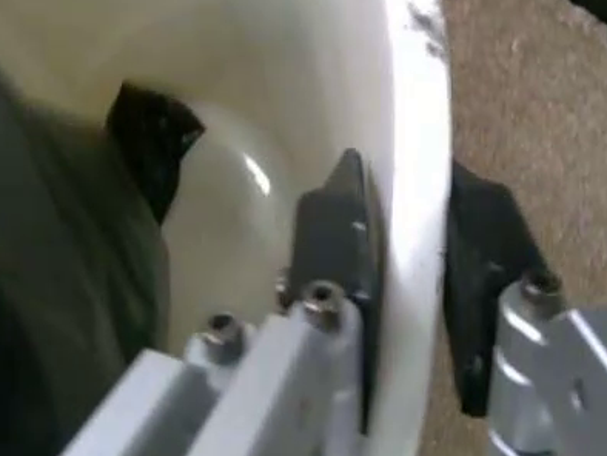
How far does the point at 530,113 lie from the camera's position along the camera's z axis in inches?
14.20

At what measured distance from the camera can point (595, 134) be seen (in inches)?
13.77

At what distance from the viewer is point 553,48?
1.199ft

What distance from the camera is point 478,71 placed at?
1.218ft

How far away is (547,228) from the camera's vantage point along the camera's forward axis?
1.130 ft
